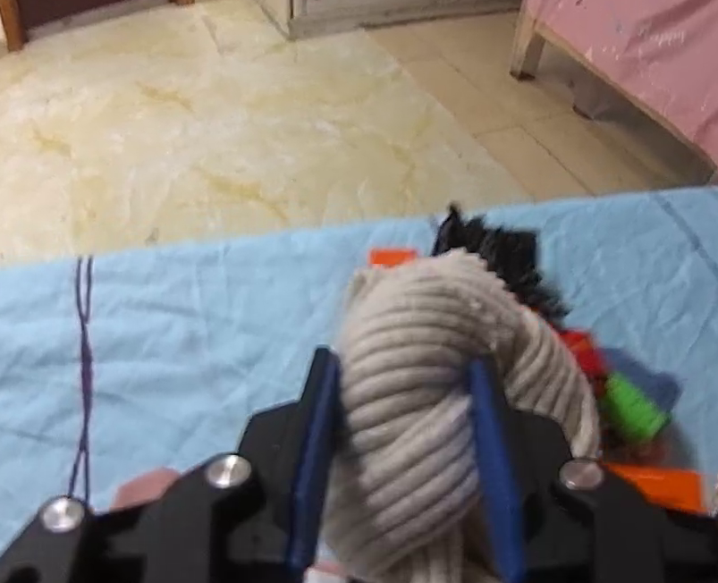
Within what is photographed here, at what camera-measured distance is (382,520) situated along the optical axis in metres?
0.101

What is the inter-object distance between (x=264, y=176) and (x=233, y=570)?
1481 millimetres

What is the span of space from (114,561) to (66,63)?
236.4cm

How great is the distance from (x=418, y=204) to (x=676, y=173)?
2.823 feet

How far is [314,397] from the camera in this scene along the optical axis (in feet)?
0.332

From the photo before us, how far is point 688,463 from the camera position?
224 mm

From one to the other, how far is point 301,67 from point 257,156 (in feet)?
1.726

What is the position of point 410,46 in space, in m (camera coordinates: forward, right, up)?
(1.995, 0.193, 0.953)

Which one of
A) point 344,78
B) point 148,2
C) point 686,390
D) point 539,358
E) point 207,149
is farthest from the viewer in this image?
point 148,2

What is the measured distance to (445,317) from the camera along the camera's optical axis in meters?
0.118

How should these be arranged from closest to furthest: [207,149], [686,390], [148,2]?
[686,390]
[207,149]
[148,2]

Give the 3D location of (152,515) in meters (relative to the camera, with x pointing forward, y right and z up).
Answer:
(0.070, -0.030, -0.032)

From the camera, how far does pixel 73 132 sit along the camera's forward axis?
160.0cm

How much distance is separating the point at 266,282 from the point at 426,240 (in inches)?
3.63

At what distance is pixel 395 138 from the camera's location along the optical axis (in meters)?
1.611

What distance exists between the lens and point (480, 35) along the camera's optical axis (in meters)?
2.095

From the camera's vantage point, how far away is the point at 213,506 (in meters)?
0.073

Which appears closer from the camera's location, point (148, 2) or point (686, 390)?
point (686, 390)

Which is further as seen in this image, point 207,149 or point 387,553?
point 207,149

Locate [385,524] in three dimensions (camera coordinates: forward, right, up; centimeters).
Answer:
(10.1, 0.5, -4.5)

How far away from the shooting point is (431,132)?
1.640 m

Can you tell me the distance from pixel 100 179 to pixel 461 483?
160.8 cm

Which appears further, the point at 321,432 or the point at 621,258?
the point at 621,258
